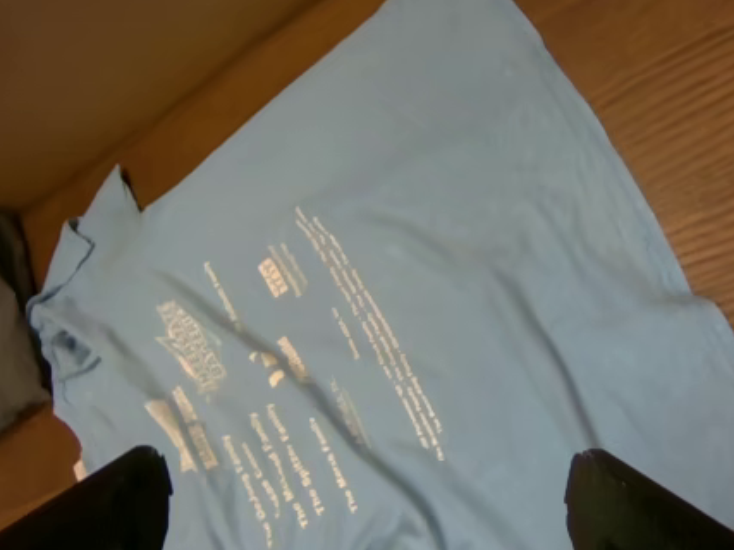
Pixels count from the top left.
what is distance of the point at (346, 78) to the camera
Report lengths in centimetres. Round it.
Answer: 56
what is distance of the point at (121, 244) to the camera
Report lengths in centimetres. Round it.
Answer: 66
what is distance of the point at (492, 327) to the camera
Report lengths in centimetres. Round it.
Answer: 45
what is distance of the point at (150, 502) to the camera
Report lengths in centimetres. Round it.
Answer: 9
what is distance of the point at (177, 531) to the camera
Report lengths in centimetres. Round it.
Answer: 55
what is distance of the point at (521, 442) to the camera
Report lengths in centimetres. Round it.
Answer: 42
